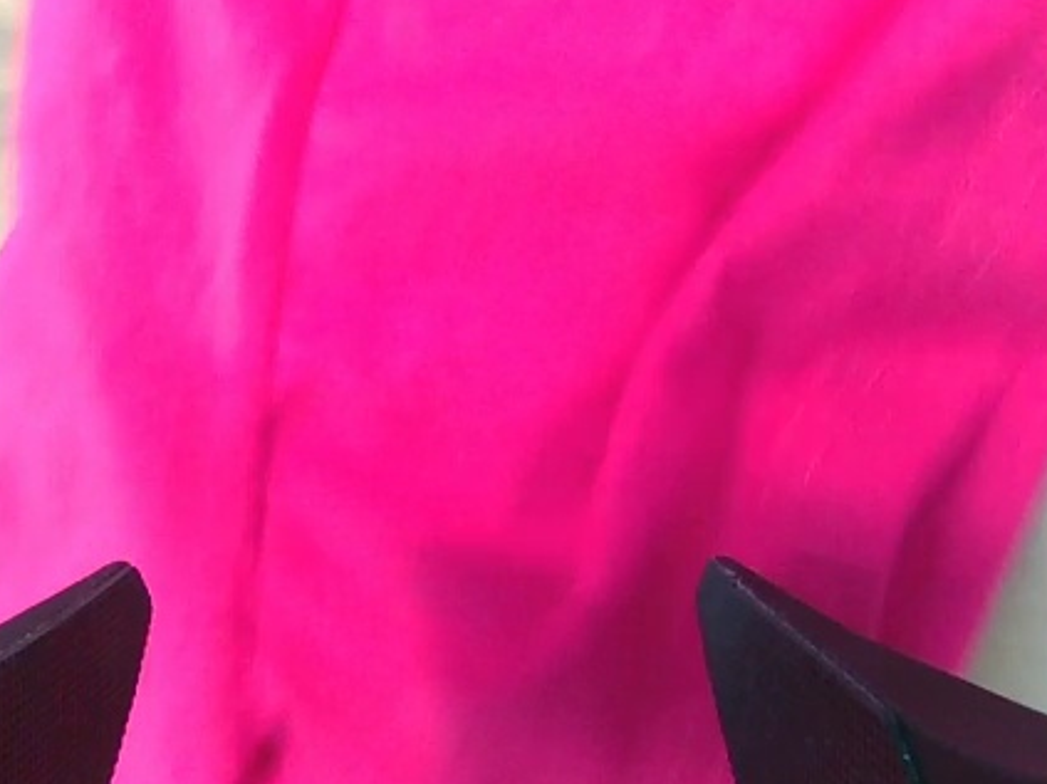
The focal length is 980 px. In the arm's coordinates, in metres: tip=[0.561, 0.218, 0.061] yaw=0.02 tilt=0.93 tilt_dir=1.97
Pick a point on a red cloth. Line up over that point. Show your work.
Red cloth: pixel (523, 236)
Where the gripper would land: (506, 553)
Error right in the picture ≈ 0.006 m
Error up in the picture ≈ 0.058 m
Picture right, in the arm's axes = (cos(yaw), sin(yaw)) = (cos(0.02), sin(0.02)) = (1.000, 0.020)
Picture up, in the arm's axes = (-sin(yaw), cos(yaw)) = (-0.020, 1.000)
Move = error right × picture right + error up × picture up = 0.006 × (1.000, 0.020) + 0.058 × (-0.020, 1.000) = (0.005, 0.058) m
Target = tip + move = (0.561, 0.218) + (0.005, 0.058) = (0.566, 0.276) m
Length of the move = √(0.005² + 0.058²) = 0.058 m
Lined up already (within 0.02 m)? 0.058 ≥ 0.02, so no
